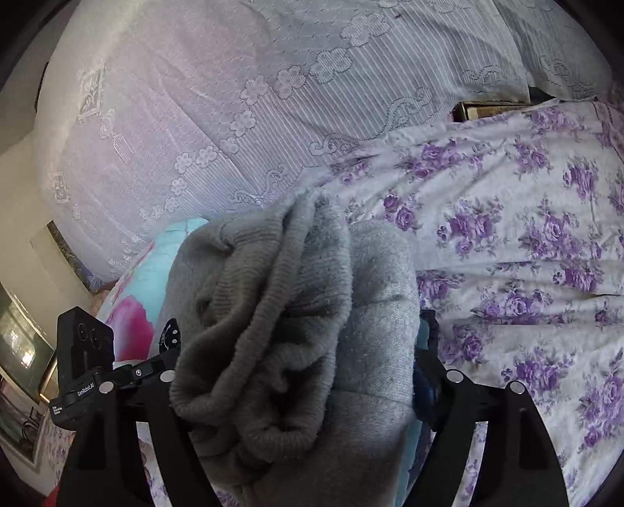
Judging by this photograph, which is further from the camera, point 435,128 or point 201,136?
point 201,136

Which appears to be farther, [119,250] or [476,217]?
[119,250]

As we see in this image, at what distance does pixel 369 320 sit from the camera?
9.2cm

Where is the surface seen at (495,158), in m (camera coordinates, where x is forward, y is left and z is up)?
(0.165, -0.178, 0.105)

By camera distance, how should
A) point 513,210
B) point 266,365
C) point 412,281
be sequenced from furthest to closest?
point 513,210, point 412,281, point 266,365

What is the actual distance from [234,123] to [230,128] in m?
0.013

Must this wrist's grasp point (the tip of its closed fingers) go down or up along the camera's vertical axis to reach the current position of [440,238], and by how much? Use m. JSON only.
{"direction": "up", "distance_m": 0.062}

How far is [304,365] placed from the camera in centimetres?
7.9

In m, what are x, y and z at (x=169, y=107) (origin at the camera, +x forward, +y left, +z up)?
(0.304, 0.259, 0.285)

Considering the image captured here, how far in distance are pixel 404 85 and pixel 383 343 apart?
0.255m

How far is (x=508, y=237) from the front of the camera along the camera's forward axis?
158 millimetres

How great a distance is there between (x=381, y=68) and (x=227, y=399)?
0.299 meters

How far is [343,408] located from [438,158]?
0.764 ft

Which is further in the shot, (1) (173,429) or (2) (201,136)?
(2) (201,136)

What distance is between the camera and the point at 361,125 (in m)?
0.246

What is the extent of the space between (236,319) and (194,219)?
1.489ft

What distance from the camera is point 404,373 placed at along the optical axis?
0.082m

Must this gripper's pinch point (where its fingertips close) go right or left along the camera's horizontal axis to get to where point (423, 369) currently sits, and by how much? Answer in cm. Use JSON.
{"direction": "right", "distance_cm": 4.4}

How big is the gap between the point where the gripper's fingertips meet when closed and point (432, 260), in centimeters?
13.5

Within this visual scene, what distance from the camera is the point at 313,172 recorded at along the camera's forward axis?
32.3cm

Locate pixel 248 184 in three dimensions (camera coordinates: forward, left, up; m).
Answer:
(0.400, 0.115, 0.146)

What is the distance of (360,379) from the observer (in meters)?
0.083

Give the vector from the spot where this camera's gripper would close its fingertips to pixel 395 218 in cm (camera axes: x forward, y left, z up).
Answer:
(9.5, -8.0, 8.4)

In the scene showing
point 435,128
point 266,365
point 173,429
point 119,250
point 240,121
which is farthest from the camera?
point 119,250

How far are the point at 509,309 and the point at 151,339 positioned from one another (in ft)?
1.550

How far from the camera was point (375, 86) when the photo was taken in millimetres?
203

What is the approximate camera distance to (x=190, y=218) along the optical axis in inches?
19.32
